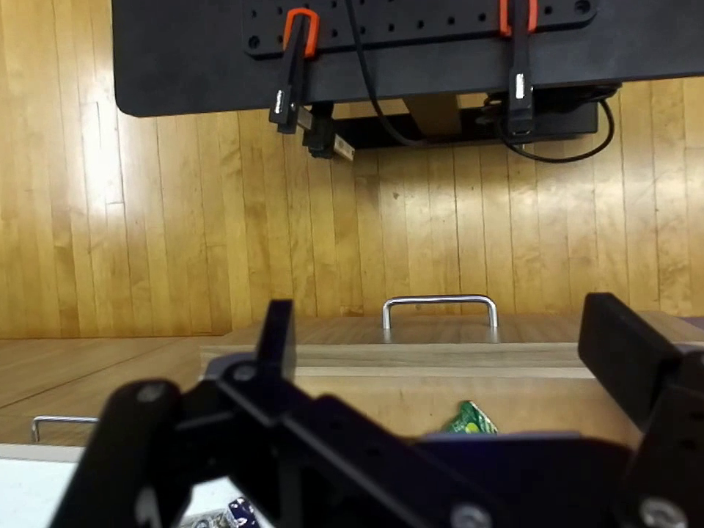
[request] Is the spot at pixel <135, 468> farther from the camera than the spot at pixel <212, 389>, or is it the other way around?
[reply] the spot at pixel <212, 389>
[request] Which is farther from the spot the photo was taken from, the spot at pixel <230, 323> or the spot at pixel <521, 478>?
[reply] the spot at pixel <230, 323>
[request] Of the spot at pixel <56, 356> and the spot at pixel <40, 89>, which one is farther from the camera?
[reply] the spot at pixel <40, 89>
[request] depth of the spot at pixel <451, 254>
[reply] 1.179 m
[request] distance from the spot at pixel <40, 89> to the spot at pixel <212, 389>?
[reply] 1.444 m
